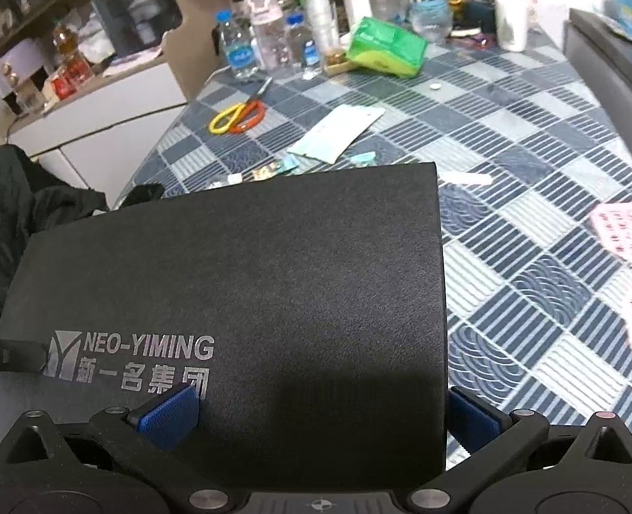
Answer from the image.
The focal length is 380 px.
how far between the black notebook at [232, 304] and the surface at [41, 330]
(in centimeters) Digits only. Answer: 14
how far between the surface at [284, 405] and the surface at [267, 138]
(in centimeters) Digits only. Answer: 55
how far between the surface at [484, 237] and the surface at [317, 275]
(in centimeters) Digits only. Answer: 32
